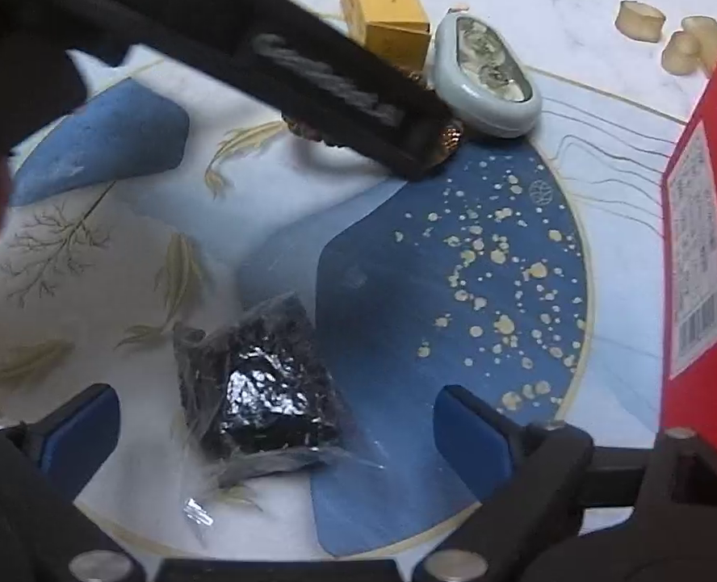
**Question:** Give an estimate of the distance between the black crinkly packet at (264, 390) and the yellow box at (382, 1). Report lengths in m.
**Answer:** 0.199 m

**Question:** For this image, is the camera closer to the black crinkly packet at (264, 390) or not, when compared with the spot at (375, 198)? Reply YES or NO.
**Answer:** YES

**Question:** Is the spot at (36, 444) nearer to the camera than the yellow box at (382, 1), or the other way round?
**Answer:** the spot at (36, 444)

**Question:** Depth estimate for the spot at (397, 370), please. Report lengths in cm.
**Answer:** 20.3 cm

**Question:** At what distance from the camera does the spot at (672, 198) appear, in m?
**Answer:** 0.239 m

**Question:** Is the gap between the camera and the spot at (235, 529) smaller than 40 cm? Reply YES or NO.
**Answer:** YES

